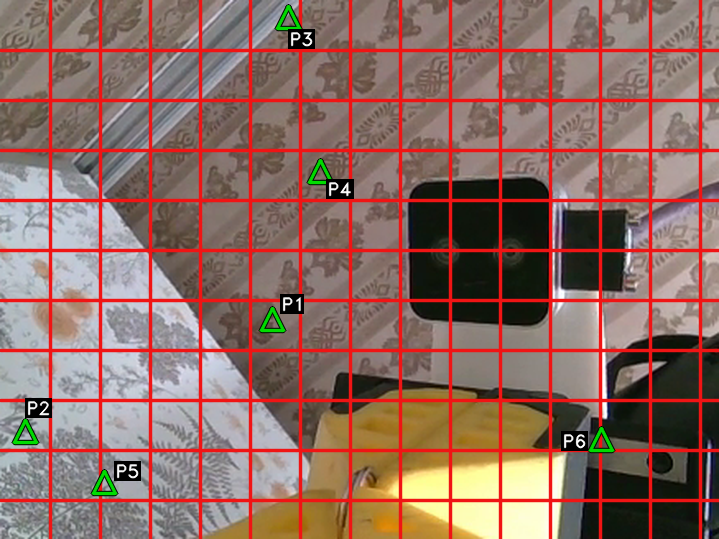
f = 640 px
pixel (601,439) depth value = 171 millimeters.
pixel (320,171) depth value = 722 millimeters.
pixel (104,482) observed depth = 407 millimeters.
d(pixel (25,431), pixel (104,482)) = 61 millimeters.
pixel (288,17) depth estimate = 719 millimeters.
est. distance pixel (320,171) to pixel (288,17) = 176 millimeters.
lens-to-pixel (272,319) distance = 740 millimeters.
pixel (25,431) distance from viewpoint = 382 millimeters.
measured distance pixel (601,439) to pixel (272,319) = 593 millimeters.
